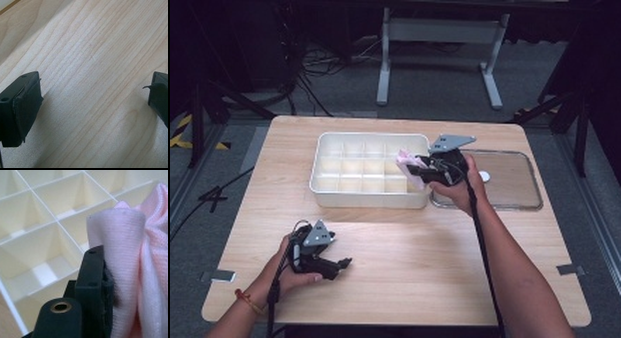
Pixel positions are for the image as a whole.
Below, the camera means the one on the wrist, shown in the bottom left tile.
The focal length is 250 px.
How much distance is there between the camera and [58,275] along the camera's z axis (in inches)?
9.96

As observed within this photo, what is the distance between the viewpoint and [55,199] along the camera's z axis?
0.954ft

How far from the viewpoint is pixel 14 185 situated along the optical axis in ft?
1.023

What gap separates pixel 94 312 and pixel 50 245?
0.591 feet

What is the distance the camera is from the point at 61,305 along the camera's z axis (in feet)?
0.228

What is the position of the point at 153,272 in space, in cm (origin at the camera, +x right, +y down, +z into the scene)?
(2.4, 0.7, 8.5)

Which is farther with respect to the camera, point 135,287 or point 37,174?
point 37,174

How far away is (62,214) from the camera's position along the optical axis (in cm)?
30.7

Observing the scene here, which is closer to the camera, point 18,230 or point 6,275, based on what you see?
point 6,275

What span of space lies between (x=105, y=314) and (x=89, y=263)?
19 millimetres

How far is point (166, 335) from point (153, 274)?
0.81 inches

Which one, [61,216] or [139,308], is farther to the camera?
[61,216]

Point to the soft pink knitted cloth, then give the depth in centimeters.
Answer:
[144,248], 9.0 centimeters

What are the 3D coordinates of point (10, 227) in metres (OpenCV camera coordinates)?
(-0.077, -0.029, 0.280)

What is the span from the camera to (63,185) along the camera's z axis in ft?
0.932

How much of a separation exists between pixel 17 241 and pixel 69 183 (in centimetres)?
10.1

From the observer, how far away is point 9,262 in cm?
23.3

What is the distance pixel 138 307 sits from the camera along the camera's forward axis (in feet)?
0.286
